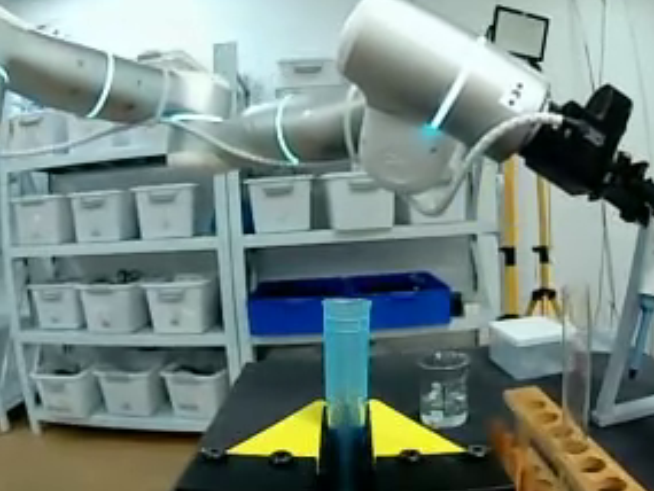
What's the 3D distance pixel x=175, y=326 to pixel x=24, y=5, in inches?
95.6 in.
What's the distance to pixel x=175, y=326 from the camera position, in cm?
203.8 cm.
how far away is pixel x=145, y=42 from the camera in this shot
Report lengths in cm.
249.4 cm.
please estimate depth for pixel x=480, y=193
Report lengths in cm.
236.7 cm.
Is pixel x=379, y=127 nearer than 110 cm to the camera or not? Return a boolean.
True
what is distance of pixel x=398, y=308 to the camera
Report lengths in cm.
195.9 cm.
